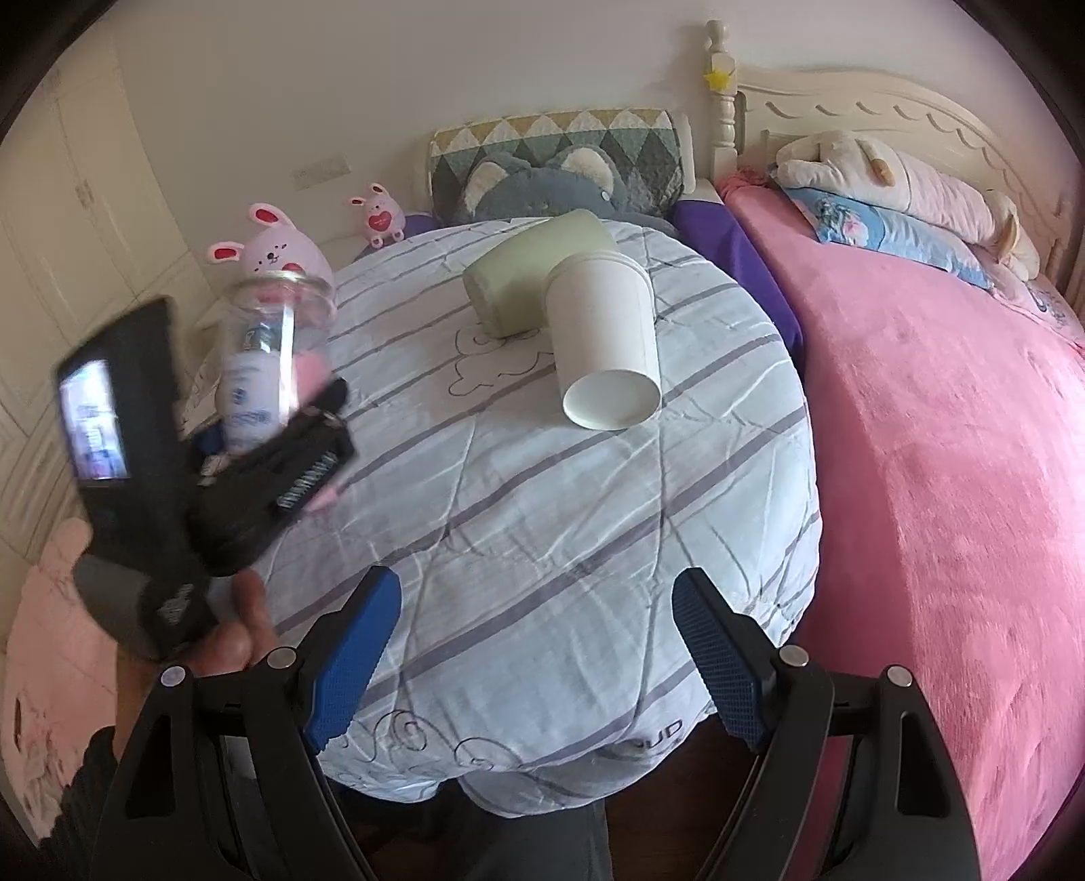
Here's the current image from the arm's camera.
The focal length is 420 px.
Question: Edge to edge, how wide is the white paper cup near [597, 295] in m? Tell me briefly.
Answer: It measures about 0.057 m.

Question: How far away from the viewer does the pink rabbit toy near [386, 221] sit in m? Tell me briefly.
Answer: Estimated at 0.852 m.

